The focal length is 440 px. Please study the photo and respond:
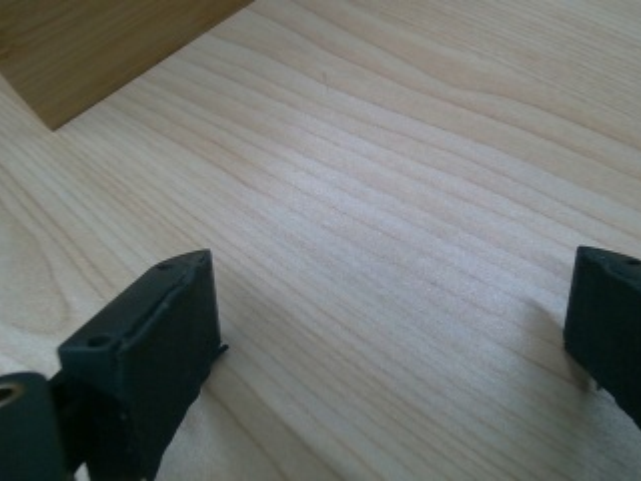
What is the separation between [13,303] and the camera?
0.362 feet

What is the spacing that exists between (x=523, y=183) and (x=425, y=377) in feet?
0.202

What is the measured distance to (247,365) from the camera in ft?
0.324

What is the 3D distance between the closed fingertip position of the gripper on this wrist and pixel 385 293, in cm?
0.9

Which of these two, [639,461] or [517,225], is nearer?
[639,461]

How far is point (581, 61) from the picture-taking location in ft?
0.457

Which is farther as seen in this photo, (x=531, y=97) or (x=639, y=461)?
(x=531, y=97)

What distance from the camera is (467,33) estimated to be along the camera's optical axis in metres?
0.149

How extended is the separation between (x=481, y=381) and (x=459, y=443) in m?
0.014

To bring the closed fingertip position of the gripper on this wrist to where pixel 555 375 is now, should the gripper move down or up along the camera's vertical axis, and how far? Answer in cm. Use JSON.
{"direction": "down", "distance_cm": 2.4}

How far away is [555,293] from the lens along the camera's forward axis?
10.1cm

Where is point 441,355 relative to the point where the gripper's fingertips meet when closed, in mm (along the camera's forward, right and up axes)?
(-15, 9, -20)

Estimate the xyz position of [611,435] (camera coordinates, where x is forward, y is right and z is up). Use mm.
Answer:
(86, 61, -41)

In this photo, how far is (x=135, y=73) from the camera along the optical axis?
14.6 centimetres

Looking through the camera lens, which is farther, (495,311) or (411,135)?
(411,135)

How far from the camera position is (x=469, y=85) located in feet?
0.448

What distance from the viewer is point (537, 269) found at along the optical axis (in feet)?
0.343

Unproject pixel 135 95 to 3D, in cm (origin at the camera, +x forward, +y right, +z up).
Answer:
(14.3, -5.9, 4.6)

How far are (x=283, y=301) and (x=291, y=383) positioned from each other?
19 mm

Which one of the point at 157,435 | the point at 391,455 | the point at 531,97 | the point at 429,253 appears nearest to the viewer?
the point at 157,435

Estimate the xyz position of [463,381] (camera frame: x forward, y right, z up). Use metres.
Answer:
(0.093, 0.032, -0.031)

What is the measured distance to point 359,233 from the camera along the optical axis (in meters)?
0.113

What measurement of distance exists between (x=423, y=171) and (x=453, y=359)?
0.053 meters

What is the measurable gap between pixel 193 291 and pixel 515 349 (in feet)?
0.232

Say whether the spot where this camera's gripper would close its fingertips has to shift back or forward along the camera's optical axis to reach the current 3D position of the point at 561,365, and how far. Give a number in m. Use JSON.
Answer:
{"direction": "back", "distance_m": 0.018}

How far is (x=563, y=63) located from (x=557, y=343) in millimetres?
98

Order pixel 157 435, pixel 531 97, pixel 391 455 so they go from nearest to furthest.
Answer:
pixel 157 435, pixel 391 455, pixel 531 97
